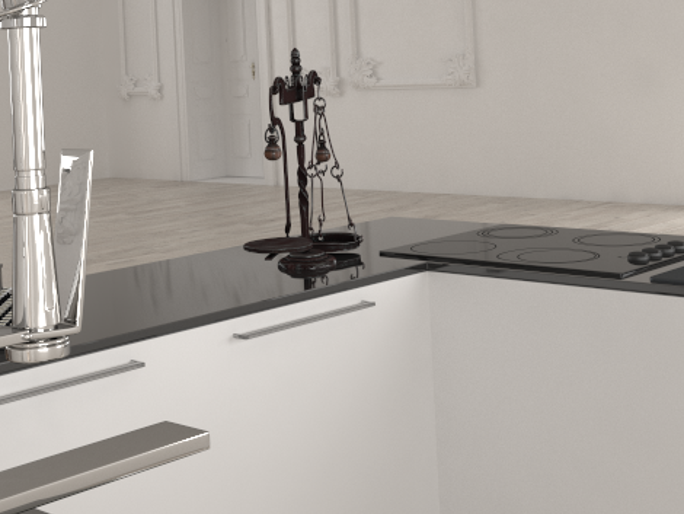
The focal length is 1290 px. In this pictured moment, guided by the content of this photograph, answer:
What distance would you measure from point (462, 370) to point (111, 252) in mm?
6802

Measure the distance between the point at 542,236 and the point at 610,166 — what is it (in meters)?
8.11

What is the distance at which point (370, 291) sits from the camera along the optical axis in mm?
2746

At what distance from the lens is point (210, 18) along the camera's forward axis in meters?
14.7

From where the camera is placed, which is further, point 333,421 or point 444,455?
point 444,455

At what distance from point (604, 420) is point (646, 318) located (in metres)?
0.24

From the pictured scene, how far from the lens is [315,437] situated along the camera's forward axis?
2.65 m

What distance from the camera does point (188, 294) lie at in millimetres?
2606

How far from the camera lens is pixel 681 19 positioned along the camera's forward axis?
10357mm

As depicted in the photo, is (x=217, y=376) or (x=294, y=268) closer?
(x=217, y=376)

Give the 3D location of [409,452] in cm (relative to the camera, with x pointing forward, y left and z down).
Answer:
(288, -14, 41)

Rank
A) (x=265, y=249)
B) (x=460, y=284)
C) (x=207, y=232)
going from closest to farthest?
(x=265, y=249), (x=460, y=284), (x=207, y=232)

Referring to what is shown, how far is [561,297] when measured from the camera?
2666 mm

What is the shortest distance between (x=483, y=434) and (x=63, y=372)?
1036 millimetres

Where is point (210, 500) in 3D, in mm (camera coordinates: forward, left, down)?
(2449, 243, 437)

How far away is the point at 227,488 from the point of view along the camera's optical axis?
2.48m

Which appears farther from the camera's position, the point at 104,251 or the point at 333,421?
the point at 104,251

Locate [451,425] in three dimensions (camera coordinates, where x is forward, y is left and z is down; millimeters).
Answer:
(2907, -236, 358)

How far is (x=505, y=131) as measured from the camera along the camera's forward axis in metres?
11.7

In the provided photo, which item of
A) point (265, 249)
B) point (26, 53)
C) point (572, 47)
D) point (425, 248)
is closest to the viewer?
point (26, 53)

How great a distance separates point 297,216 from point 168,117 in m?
4.26

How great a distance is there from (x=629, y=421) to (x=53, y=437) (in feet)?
3.67

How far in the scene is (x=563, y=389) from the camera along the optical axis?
270 centimetres
